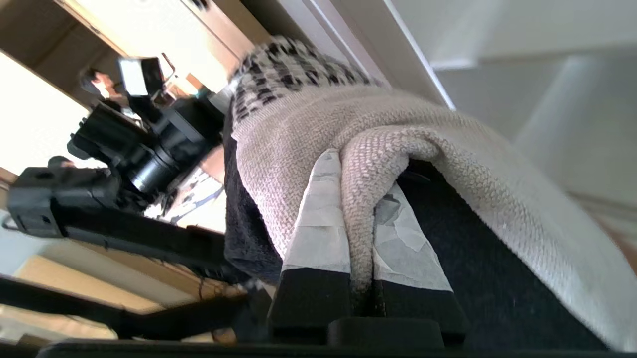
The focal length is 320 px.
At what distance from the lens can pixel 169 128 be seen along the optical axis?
393 mm

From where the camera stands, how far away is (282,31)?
0.71 metres

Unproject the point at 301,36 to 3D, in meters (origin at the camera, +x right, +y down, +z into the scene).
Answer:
(-0.037, -0.308, 0.688)

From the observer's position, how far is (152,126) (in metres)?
0.40

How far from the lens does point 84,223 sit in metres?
0.54

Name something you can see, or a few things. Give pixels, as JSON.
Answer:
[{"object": "cream cushion", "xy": [398, 129]}]

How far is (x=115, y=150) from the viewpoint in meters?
0.39

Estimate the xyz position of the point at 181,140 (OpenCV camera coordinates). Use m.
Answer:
(-0.168, -0.048, 0.391)

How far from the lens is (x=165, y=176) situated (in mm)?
420

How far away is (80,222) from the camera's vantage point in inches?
21.13

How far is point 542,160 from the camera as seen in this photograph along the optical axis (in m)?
0.89
